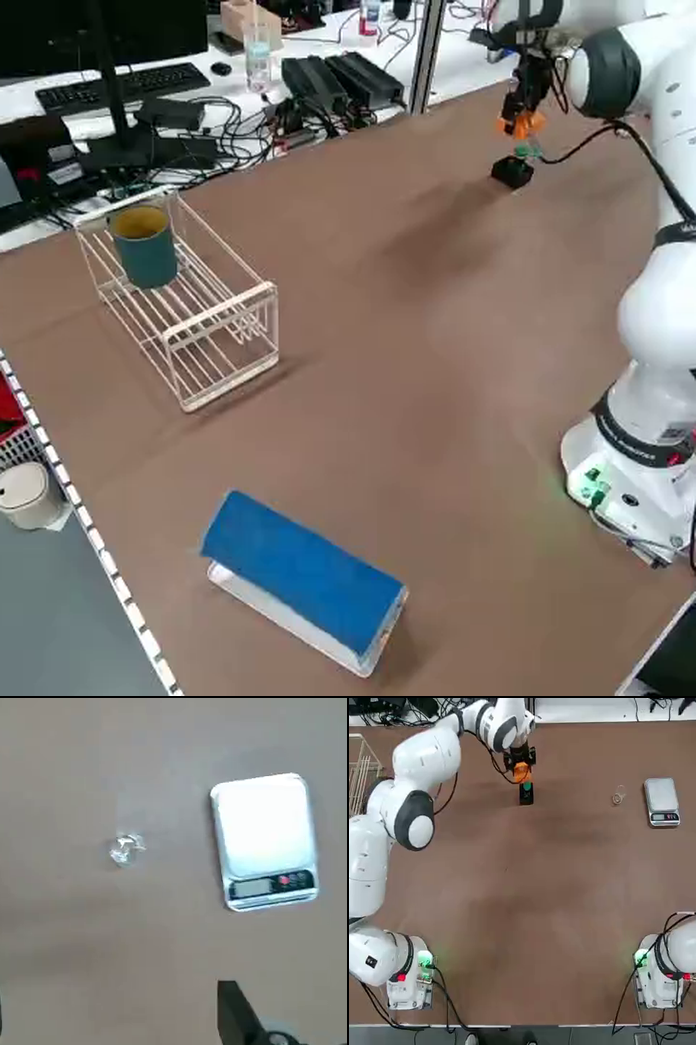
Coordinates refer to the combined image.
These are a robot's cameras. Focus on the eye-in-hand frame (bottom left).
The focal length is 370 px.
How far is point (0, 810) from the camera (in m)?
0.59
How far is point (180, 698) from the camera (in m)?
0.58
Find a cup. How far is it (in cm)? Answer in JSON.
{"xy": [125, 850], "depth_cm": 59.5}
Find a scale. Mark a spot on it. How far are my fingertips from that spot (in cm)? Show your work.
Where the fingertips would meet: at (112, 983), depth ≈ 15.6 cm
Scale: at (265, 842), depth ≈ 56.6 cm
Forward = object depth - fingertip depth = 56.6 - 15.6 = 41.0 cm
Right of the fingertips ≈ 21.2 cm
Down from the fingertips ≈ -7.3 cm
Total distance = √(forward² + right² + down²) = √(41.0² + 21.2² + (-7.3)²) = 46.7 cm
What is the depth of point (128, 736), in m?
0.59
